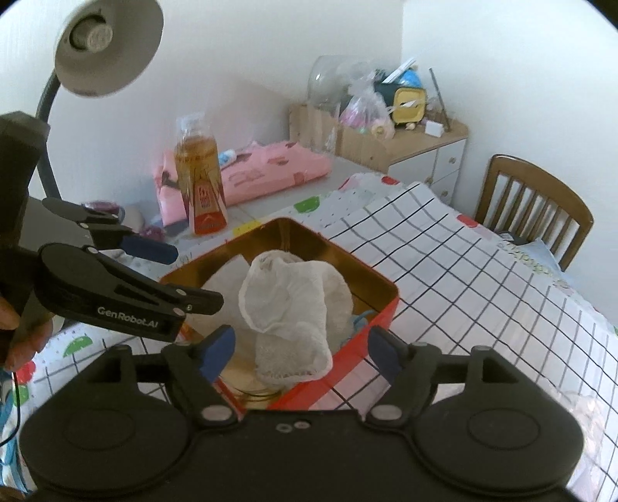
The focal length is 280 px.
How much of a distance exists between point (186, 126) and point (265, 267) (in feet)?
0.77

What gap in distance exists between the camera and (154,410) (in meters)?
0.05

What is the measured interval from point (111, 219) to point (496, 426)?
259mm

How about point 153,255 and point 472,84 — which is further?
point 472,84

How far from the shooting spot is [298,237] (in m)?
0.36

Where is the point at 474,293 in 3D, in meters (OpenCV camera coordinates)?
(0.233, 0.042, 0.341)

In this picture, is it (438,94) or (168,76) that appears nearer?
(168,76)

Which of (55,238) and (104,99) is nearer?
(55,238)

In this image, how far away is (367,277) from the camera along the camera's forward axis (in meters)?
0.30

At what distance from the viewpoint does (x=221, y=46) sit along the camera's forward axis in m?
0.53

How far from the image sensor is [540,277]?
0.35 metres

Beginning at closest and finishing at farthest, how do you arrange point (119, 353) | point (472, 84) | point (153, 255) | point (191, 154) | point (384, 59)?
point (119, 353) < point (153, 255) < point (191, 154) < point (472, 84) < point (384, 59)

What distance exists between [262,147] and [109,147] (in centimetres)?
38.8

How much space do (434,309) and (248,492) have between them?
0.34 metres

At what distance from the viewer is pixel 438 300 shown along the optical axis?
33.5cm

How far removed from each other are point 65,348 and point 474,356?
0.41 m

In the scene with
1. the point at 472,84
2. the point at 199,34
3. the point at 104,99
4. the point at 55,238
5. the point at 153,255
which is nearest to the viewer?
the point at 55,238

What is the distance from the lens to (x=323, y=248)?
13.20 inches

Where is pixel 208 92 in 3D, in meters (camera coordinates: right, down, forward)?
(-0.229, -0.416, 0.591)

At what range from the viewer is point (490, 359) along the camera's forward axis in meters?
0.07

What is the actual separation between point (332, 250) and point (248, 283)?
0.10 meters

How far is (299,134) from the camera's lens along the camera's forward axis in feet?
2.49

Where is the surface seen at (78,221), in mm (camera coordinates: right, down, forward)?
(-157, -30, 157)
